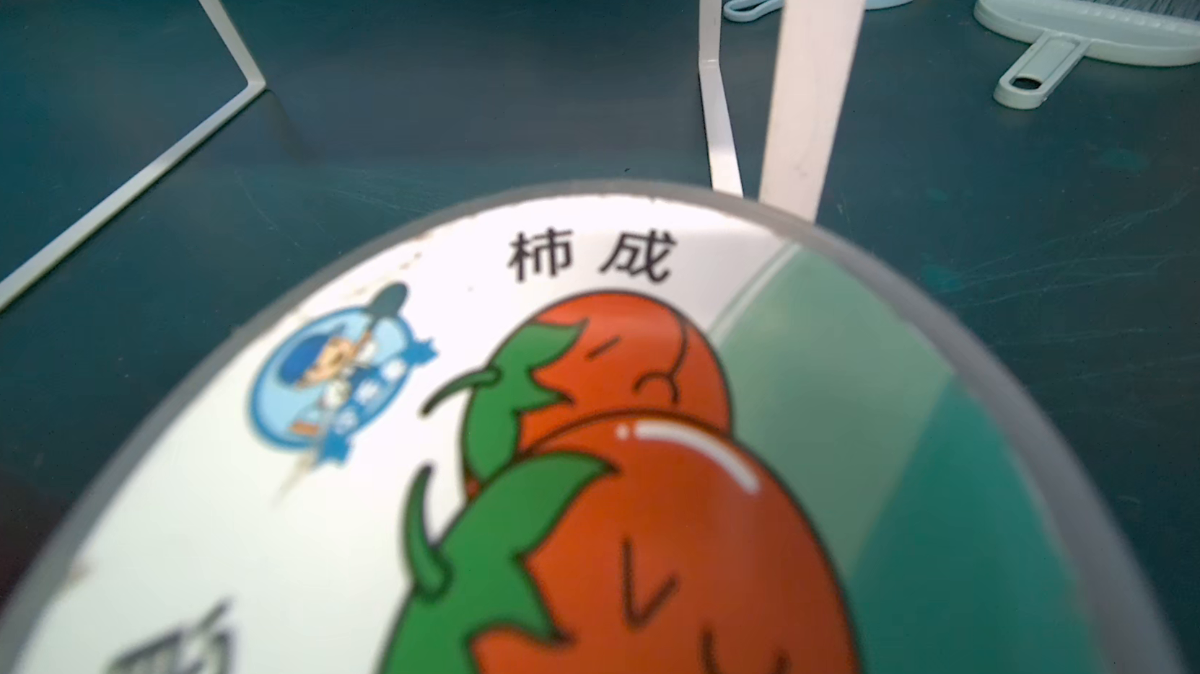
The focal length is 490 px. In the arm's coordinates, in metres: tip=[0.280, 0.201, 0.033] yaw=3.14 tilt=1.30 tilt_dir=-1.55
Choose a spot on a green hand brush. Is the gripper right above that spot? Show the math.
Green hand brush: pixel (1119, 19)
Where the gripper would land: (635, 597)
Error right in the picture ≈ 0.284 m
Error up in the picture ≈ 0.266 m
Picture right, in the arm's axes = (cos(yaw), sin(yaw)) = (cos(3.14), sin(3.14)) = (-1.000, 0.002)
Picture up, in the arm's axes = (-sin(yaw), cos(yaw)) = (-0.002, -1.000)
Move = error right · picture right + error up · picture up = 0.284 · (-1.000, 0.002) + 0.266 · (-0.002, -1.000) = (-0.285, -0.265) m
New position = tip + move = (0.280, 0.201) + (-0.285, -0.265) = (-0.005, -0.064) m
Distance to move = √((-0.285)² + (-0.265)²) = 0.389 m
Lined up (within 0.02 m)? 0.389 ≥ 0.02, so no
